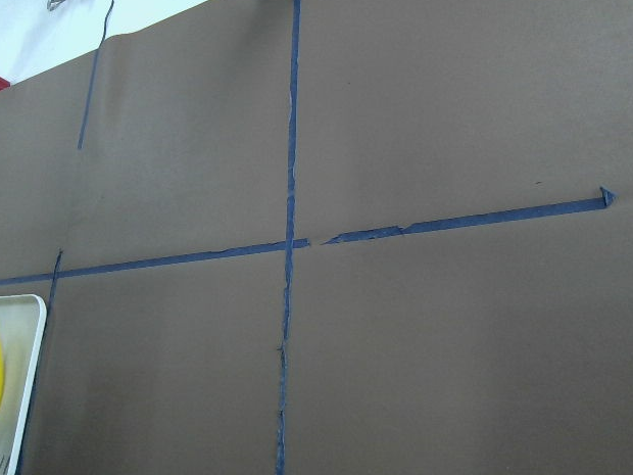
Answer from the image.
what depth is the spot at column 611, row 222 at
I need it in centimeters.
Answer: Estimated at 38.1 centimeters.
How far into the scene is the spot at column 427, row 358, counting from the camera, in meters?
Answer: It's about 0.419 meters away.
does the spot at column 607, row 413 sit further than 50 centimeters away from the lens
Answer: no
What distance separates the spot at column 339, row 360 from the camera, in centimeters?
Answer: About 45.7 centimeters.
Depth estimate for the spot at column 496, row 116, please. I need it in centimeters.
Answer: 45.1 centimeters from the camera.
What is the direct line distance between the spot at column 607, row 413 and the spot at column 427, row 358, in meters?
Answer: That's roughly 0.139 meters.
